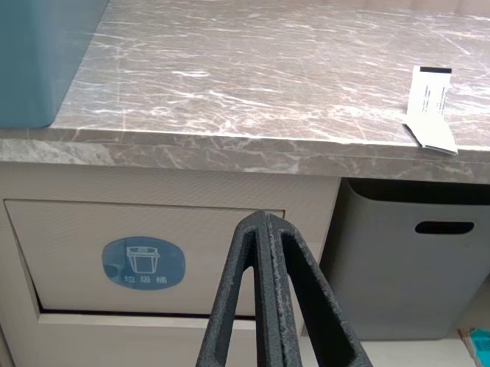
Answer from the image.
At what distance from the camera does the blue sticker at <144, 261> appear? In metres, please. Tell me briefly.
Answer: It's 0.593m away.
Is the blue sticker at <144, 261>'s width under 0.06m? Answer yes or no.
Answer: No
